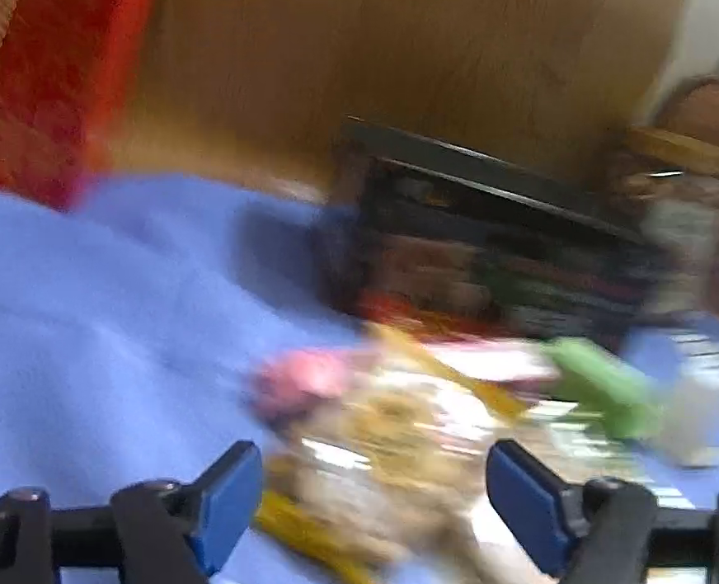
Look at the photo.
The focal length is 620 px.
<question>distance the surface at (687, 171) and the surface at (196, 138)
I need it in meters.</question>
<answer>Around 0.378m, point to point.</answer>
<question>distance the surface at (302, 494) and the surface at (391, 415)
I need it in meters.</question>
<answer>Around 0.040m, point to point.</answer>
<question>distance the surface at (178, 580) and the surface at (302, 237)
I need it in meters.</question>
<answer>Around 0.326m, point to point.</answer>
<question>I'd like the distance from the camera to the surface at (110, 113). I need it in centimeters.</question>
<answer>About 36.2cm from the camera.</answer>
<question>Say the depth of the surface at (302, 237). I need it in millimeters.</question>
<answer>It's 387mm away.</answer>
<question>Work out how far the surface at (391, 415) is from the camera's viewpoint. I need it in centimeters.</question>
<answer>Looks like 19.3cm.</answer>
